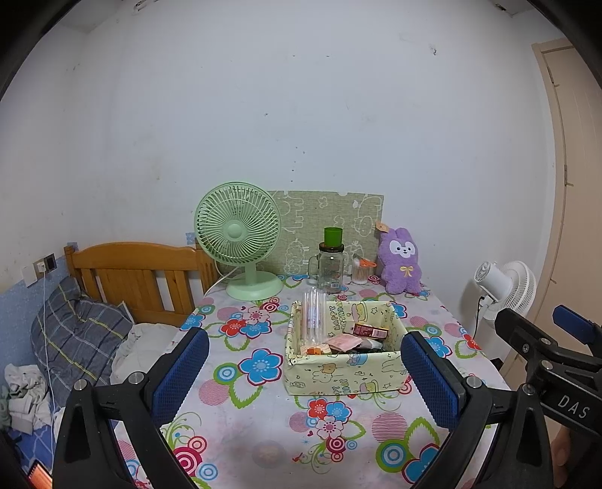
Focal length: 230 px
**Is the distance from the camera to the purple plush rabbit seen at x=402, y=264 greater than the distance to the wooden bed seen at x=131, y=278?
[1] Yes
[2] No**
2

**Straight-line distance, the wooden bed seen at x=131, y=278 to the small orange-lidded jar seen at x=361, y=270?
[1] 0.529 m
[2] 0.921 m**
2

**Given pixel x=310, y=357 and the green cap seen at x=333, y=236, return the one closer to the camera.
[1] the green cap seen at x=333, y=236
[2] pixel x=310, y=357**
2

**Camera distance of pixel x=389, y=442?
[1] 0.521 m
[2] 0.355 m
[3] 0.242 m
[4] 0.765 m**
3

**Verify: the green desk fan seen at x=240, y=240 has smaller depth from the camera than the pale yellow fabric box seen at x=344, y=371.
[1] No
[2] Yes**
1

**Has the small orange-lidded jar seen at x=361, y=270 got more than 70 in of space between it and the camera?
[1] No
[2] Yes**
1

